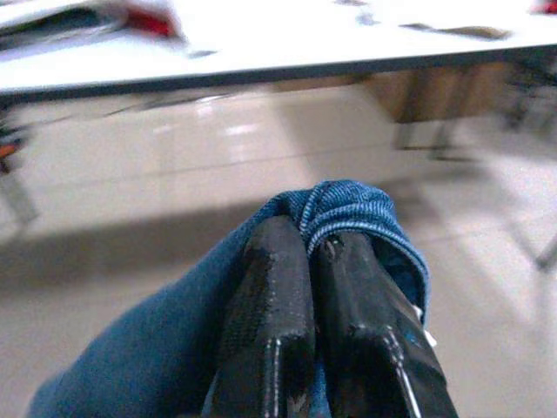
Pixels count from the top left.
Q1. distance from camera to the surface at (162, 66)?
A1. About 0.376 meters.

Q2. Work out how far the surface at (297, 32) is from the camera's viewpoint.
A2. About 0.460 meters.

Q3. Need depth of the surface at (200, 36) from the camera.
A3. About 0.408 meters.

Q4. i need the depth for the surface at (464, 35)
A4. About 0.482 meters.

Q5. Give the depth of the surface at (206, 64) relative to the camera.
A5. About 0.380 meters.

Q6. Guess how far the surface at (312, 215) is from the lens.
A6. About 0.087 meters.

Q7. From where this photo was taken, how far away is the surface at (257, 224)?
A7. About 0.090 meters.

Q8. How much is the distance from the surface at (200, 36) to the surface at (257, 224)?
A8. About 0.388 meters.

